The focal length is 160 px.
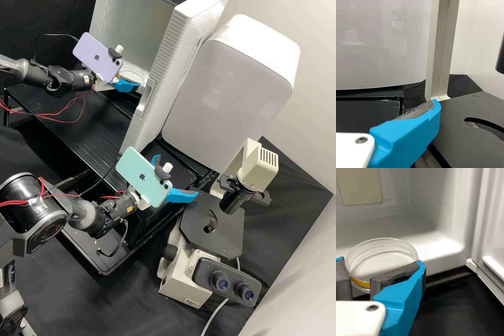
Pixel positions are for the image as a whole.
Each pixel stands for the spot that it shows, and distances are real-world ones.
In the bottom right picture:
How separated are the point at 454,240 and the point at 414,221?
0.145m

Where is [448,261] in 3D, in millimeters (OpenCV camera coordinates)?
(47, 17, 260)

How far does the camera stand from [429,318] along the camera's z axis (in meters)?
0.229

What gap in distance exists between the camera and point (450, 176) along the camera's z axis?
25.2 cm

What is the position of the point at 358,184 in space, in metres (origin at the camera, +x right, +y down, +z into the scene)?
(-0.144, -0.159, 0.374)

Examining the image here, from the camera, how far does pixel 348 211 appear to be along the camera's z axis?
0.390 meters

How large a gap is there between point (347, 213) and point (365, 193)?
0.067 metres

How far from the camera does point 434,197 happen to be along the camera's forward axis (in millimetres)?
317

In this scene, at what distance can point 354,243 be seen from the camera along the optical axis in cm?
29.7

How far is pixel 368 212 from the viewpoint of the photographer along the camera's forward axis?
0.409 meters

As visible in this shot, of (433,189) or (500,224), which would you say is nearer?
(500,224)

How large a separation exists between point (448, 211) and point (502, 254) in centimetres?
12.6

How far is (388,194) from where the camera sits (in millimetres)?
408

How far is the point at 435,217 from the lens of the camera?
32.6 centimetres

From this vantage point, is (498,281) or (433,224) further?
(433,224)

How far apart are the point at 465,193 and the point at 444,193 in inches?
2.43

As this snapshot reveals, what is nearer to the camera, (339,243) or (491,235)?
(491,235)

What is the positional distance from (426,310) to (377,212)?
288 mm

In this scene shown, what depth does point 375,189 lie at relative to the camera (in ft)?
1.286

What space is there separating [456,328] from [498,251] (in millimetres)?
116

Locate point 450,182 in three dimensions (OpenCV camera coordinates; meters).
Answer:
(0.050, -0.113, 0.256)
